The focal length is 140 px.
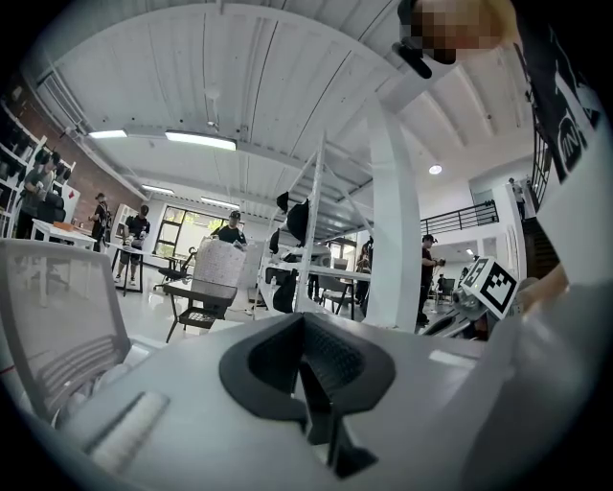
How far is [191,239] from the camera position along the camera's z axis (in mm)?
4296

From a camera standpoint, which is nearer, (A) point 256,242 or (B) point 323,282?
(B) point 323,282

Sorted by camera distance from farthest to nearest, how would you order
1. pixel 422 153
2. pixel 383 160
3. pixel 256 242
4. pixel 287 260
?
pixel 256 242 > pixel 422 153 > pixel 287 260 > pixel 383 160

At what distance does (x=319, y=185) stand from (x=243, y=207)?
4401mm

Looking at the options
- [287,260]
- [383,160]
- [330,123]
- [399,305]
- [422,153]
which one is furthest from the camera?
[422,153]

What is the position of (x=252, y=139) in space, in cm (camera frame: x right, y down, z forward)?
(-86.6, -176.0, 209.4)

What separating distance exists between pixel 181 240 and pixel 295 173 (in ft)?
14.804

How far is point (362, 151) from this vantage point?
200.2 centimetres

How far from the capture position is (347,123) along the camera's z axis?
161.1 centimetres

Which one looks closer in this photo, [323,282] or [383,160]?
[383,160]

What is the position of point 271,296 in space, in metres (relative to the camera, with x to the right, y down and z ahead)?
(-0.374, 0.648, 1.633)

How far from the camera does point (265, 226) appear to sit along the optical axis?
5148mm

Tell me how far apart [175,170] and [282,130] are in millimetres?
3270

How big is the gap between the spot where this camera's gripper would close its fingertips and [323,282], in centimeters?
181.9

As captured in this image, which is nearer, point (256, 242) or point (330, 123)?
point (330, 123)

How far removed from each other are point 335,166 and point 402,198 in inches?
24.92

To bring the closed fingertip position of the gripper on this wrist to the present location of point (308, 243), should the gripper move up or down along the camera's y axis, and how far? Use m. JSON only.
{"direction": "up", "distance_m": 0.049}

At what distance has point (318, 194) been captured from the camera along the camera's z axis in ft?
2.675

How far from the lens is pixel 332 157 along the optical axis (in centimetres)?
104.9

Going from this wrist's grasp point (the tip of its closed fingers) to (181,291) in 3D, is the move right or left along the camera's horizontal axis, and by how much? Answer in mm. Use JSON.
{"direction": "left", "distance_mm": 1043}

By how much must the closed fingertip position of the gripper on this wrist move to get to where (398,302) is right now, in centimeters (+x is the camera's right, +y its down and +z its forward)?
(48.8, 25.9, 52.6)

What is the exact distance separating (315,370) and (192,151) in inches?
150.00

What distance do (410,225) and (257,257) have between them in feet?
15.899

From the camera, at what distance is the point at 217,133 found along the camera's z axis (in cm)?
192.2

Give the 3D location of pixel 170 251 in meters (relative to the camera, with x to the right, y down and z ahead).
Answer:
(-4.726, 0.339, 4.104)

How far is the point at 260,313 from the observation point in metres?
2.476

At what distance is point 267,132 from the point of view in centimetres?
195.1
